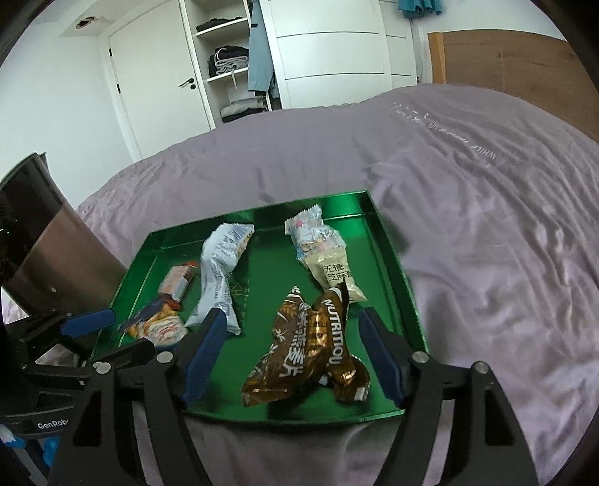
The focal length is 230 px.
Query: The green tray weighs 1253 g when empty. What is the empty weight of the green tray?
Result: The green tray weighs 1253 g when empty.
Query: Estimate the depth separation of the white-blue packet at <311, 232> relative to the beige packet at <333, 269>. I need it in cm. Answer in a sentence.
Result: The white-blue packet at <311, 232> is farther by 4.1 centimeters.
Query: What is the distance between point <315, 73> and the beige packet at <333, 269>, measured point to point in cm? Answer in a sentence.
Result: That's roughly 142.3 centimeters.
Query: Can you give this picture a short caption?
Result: Assorted snack packets in a shiny green tray, seen between gripper fingers.
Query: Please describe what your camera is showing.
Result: A green tray holding several wrapped snacks, including shiny brown, white and beige packets, sits on a wrinkled grey-purple bedspread, with black and blue gripper fingers in front and a white door and shelves behind.
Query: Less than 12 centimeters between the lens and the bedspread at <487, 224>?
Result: No.
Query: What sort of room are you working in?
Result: It looks like a bedroom, with a bed, a white door and open shelves holding folded clothes.
